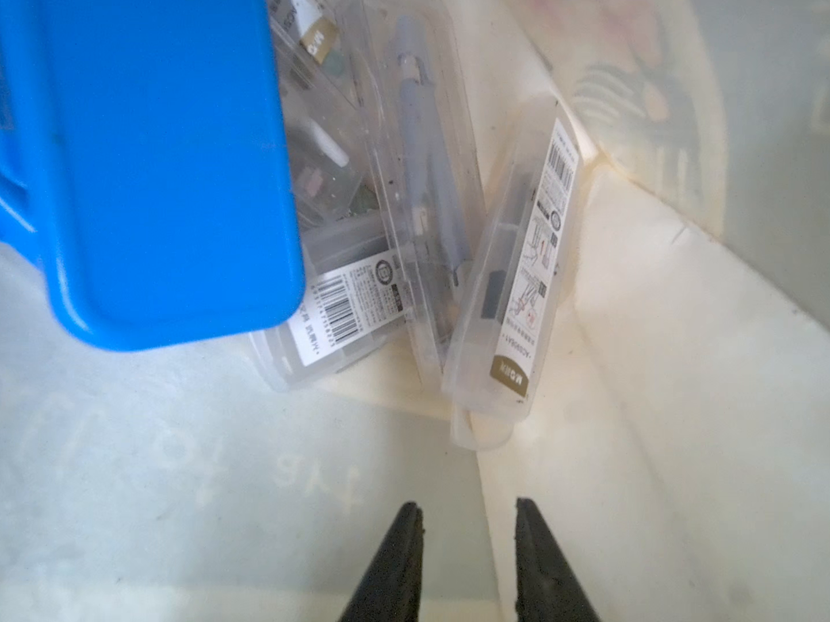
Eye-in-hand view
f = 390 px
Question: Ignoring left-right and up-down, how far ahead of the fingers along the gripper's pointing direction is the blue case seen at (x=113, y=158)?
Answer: 0.025 metres

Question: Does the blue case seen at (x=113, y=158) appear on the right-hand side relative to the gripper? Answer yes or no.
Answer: No

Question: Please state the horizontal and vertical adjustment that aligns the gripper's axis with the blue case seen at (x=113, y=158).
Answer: Left 0.077 metres / up 0.075 metres

